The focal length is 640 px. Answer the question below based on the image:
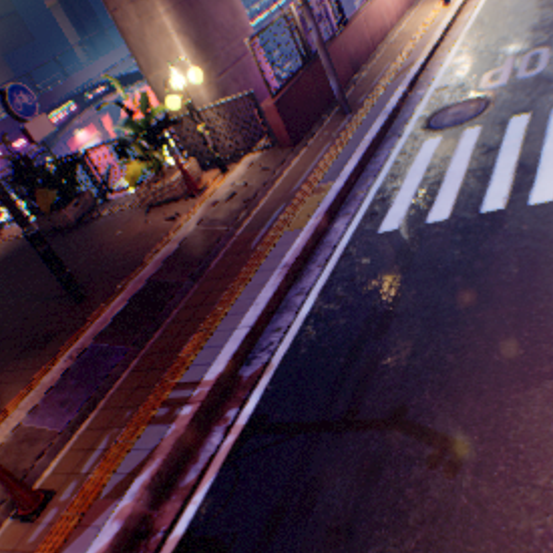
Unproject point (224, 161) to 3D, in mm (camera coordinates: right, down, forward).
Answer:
(-1000, -2289, 14021)

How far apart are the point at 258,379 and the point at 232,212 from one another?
5.02 metres

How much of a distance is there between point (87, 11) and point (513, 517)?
5737 centimetres

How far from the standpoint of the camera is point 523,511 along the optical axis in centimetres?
451

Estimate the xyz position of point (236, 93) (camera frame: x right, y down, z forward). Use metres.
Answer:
(-0.81, -4.03, 15.43)

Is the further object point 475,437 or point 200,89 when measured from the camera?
point 200,89

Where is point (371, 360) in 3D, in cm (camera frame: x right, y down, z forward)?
(107, 96, 698)

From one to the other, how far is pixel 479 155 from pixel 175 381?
5.94m

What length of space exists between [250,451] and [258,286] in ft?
10.4

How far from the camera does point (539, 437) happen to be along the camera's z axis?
503 cm

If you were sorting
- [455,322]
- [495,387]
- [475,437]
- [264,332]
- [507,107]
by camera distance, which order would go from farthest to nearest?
[507,107]
[264,332]
[455,322]
[495,387]
[475,437]

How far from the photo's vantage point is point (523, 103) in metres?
11.3

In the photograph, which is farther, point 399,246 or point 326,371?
point 399,246

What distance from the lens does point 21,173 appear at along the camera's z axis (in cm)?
1566

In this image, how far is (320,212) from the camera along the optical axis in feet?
34.7

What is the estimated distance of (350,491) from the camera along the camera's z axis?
5.48 metres

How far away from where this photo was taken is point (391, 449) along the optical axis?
5.70 metres

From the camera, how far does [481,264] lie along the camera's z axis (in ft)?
25.0

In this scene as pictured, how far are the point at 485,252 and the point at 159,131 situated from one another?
7.99 metres

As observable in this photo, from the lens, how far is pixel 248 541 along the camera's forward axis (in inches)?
218

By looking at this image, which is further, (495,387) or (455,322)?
(455,322)

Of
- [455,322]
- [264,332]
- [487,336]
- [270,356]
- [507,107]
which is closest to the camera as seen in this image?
[487,336]

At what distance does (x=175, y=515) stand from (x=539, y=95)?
9.33m
